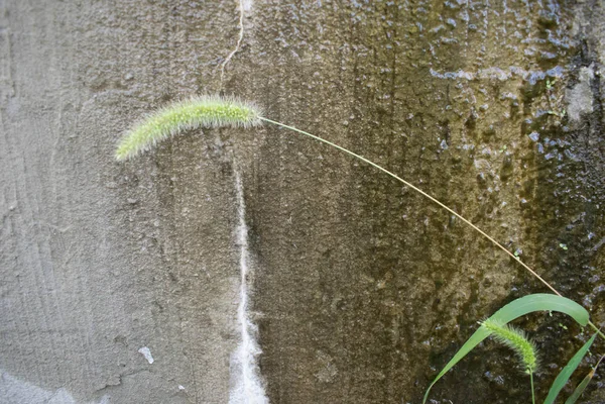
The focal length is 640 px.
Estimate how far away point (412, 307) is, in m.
0.327
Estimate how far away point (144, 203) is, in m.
0.310
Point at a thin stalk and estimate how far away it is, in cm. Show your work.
Location: (419, 192)
Edge pixels: (259, 116), (601, 334)
Size in the image = √((601 - 259)² + (334 - 116)²) = 406 px
Real size ≈ 19.5 cm
Depth = focal length × real size / size in the image = 640 × 19.5 / 406 = 30.7 cm
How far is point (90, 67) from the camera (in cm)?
29.6
